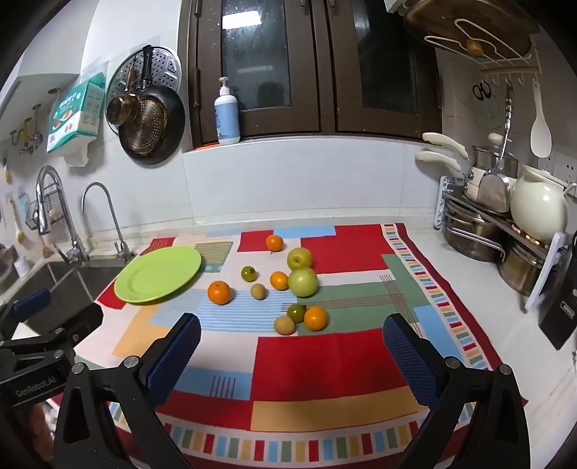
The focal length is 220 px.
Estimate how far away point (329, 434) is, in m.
0.167
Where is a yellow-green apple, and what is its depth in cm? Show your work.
Location: (299, 258)
Opposite edges: (287, 260), (311, 256)
Apparent size = sqrt((311 - 287)^2 + (260 - 256)^2) = 24 px
Real size: about 4.6 cm
Depth = focal length * real size / apparent size = 220 * 4.6 / 24 = 42.2 cm
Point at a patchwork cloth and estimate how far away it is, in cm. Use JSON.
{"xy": [317, 364], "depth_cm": 25.2}
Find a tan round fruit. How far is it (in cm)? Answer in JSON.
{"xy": [259, 290], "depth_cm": 36.4}
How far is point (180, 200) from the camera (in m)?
0.572
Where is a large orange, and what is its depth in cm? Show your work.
Location: (219, 292)
Opposite edges: (219, 280), (220, 305)
Apparent size = sqrt((220 - 219)^2 + (305 - 280)^2) = 25 px
Real size: about 4.2 cm
Depth = focal length * real size / apparent size = 220 * 4.2 / 25 = 37.0 cm
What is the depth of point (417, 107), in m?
0.500
